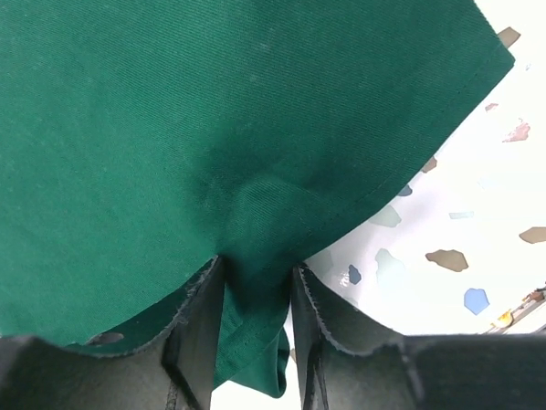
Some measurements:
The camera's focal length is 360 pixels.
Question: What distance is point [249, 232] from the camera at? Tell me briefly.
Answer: 14 cm.

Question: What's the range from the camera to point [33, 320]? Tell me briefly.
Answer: Somewhere near 20 cm.

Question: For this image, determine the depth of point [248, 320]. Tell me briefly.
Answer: Depth: 15 cm.

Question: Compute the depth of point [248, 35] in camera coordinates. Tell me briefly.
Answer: Its depth is about 11 cm.

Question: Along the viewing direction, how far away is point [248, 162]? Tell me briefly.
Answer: The camera is 13 cm from point [248, 162].

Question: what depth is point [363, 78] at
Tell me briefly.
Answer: Roughly 12 cm from the viewpoint.

